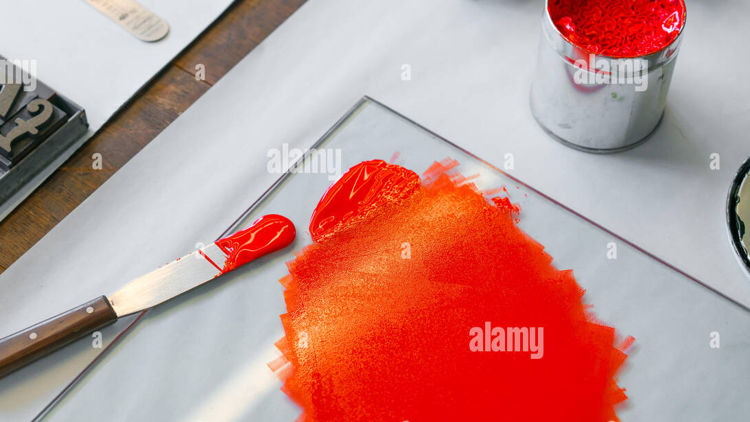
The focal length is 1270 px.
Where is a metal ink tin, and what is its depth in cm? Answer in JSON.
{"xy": [600, 86], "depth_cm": 80.4}
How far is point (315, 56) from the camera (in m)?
0.919
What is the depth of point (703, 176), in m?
0.848
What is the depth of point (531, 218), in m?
0.821
